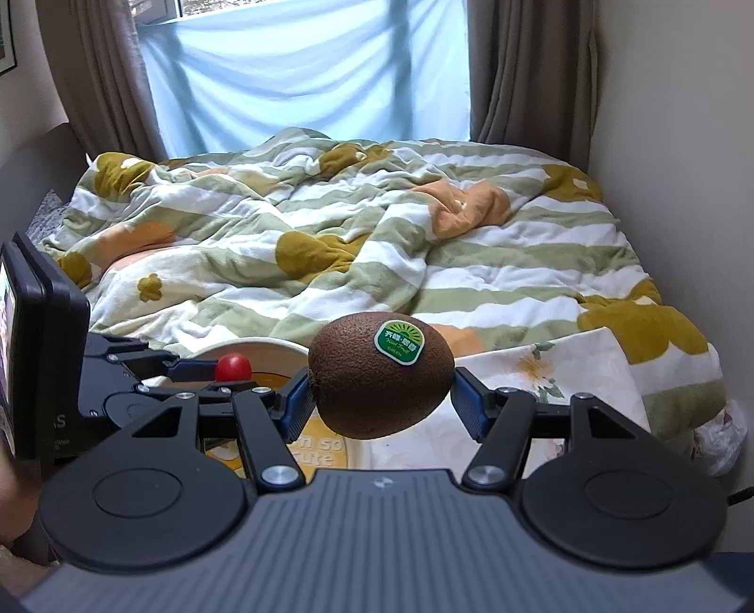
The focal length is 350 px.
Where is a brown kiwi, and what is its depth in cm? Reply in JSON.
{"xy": [367, 394], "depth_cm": 10.9}
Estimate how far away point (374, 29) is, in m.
0.989
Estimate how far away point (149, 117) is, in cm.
103.2
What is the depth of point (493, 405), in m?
0.095
